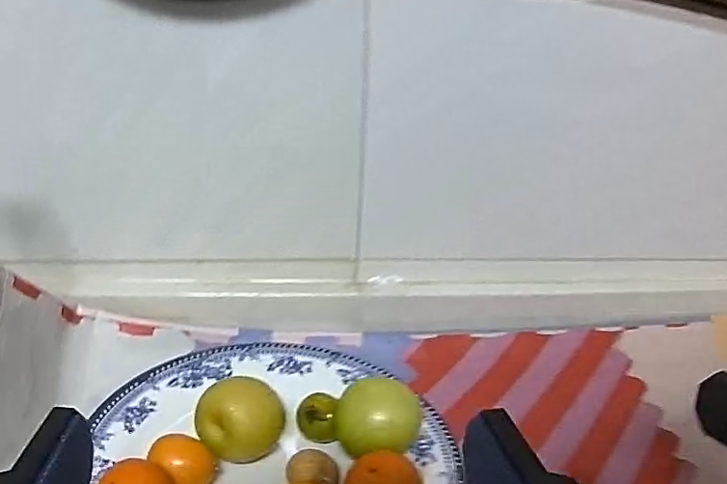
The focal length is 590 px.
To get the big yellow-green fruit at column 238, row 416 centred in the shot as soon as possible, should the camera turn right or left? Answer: Left
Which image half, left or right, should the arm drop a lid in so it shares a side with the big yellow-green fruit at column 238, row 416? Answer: Left
